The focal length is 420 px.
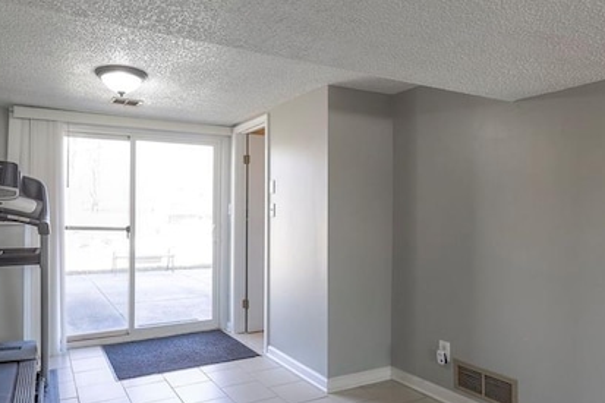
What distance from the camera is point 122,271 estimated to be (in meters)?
4.02

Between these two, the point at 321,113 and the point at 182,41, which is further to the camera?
the point at 321,113

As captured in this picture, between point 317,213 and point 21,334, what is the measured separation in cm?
274

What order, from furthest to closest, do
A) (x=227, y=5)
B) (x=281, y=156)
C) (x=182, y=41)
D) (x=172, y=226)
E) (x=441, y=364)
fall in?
(x=172, y=226) > (x=281, y=156) > (x=441, y=364) > (x=182, y=41) > (x=227, y=5)

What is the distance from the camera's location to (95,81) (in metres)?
2.81

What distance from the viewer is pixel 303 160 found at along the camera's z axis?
3358 mm

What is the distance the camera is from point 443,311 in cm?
306

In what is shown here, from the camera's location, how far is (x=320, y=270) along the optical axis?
3.16 meters

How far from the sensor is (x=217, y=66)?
2626 mm

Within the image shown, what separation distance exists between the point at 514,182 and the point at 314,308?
1.59 m

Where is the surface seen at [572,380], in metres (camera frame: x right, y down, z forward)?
(1.42, 0.96, 2.42)

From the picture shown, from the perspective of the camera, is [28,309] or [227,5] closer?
[227,5]

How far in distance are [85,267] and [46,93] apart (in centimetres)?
169

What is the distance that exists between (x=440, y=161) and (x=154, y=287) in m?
3.01

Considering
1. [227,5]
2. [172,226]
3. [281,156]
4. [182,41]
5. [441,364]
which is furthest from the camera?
[172,226]

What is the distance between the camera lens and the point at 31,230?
3371 mm

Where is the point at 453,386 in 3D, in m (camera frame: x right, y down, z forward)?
(1.00, 1.26, 2.97)

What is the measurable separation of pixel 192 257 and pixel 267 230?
121 centimetres

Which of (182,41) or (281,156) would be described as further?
(281,156)

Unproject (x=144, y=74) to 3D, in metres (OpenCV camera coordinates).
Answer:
(-1.05, -0.84, 2.65)

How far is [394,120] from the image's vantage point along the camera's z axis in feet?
11.4

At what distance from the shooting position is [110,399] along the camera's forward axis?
2.75 meters

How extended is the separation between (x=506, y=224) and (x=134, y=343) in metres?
3.37
